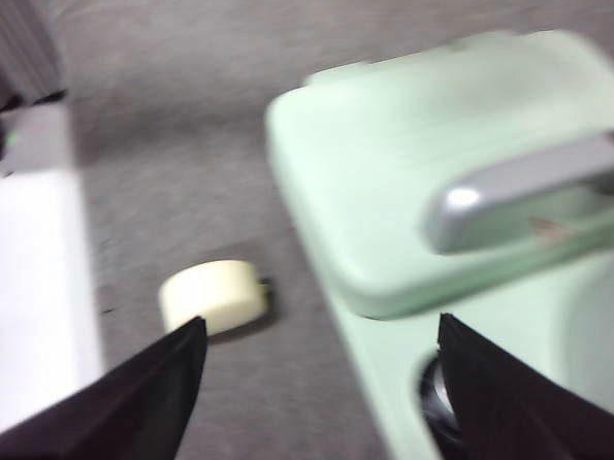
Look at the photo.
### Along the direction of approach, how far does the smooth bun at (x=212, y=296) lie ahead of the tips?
14.5 centimetres

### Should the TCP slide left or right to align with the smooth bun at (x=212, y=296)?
Left

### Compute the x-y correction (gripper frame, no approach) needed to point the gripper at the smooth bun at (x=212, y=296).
Left by 6.8 centimetres and down by 7.6 centimetres

